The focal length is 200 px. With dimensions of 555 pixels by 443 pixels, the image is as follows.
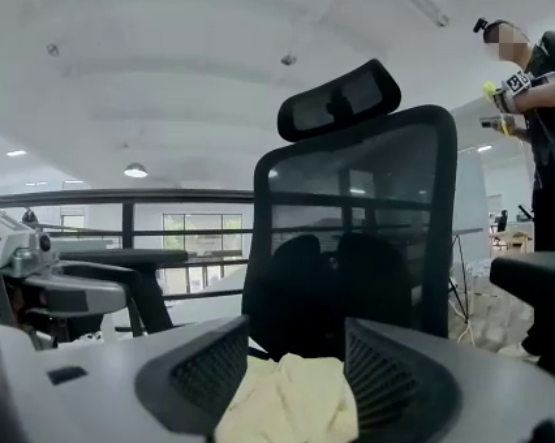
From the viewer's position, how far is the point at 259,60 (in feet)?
9.273

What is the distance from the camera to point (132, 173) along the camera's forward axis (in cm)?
371.5

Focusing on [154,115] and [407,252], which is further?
[154,115]

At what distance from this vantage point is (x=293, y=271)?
42.2 centimetres

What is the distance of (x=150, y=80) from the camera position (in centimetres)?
289.3

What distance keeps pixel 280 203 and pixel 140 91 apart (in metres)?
4.544

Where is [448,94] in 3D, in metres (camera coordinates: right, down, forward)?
(2.091, -1.603, 1.650)

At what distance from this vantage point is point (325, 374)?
0.895 ft

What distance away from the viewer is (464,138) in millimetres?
2281

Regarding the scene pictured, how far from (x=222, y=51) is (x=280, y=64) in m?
1.021

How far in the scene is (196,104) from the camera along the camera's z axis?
3799mm

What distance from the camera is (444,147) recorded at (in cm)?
27.4

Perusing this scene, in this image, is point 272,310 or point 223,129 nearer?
point 272,310

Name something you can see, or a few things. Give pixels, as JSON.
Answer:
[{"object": "cloth", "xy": [283, 425]}]

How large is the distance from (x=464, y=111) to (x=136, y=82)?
5278 mm

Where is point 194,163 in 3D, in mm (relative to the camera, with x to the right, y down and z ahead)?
(-2695, -1866, 6035)

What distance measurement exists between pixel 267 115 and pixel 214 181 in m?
3.240

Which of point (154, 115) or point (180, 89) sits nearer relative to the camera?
point (180, 89)
